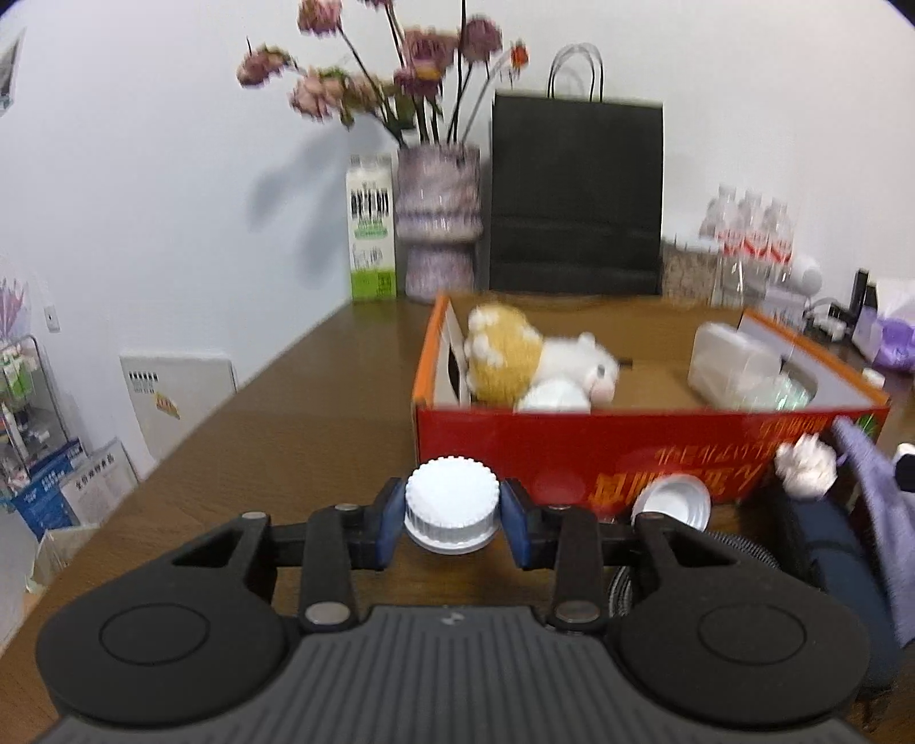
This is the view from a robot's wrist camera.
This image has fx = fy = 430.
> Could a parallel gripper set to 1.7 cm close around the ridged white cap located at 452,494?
no
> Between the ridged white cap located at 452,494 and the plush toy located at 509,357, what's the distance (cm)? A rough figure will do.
19 cm
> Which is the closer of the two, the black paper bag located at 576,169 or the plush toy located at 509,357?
the plush toy
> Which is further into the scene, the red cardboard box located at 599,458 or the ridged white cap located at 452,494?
the red cardboard box
